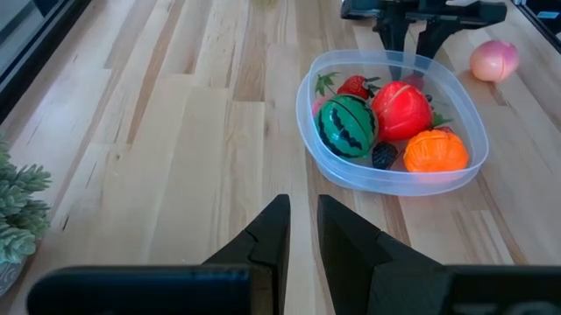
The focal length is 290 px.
How wide should I open the fingers to get around the green striped ball at x=345, y=125? About 4.9 centimeters across.
How far into the scene is the red tomato at x=402, y=110, counting from the camera? It's roughly 25.3 centimeters from the lens.
